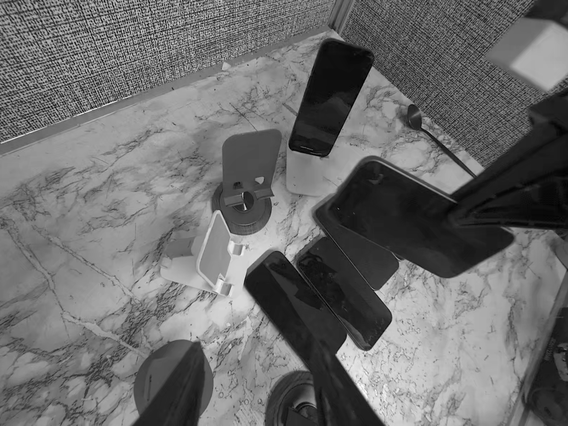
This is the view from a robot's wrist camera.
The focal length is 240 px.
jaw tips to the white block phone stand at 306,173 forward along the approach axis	13.5in
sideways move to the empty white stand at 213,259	1.8in to the left
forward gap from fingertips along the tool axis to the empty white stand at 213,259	6.0in
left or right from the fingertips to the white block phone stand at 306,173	right
